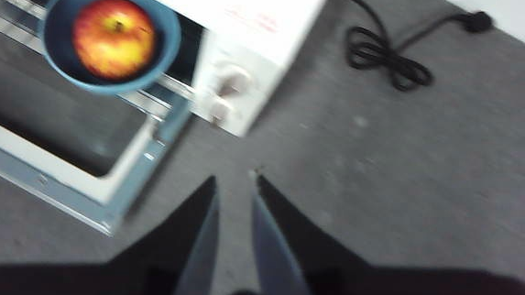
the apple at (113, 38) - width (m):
0.069
